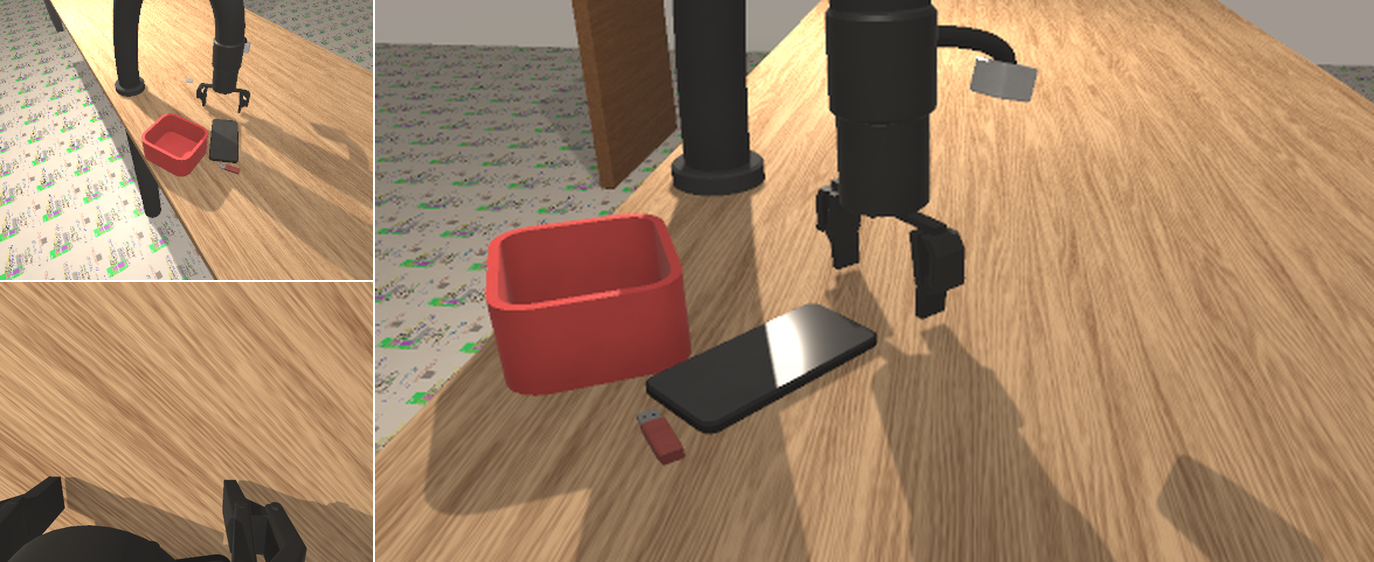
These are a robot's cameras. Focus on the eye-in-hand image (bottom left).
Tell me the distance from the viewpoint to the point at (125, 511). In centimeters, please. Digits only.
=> 15.6
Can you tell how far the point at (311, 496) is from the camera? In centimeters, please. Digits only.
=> 15.2
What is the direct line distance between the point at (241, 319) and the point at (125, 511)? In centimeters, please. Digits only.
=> 12.9
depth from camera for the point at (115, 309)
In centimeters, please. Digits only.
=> 12.8
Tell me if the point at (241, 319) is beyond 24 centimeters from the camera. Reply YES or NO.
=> NO
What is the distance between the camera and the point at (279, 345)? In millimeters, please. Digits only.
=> 131
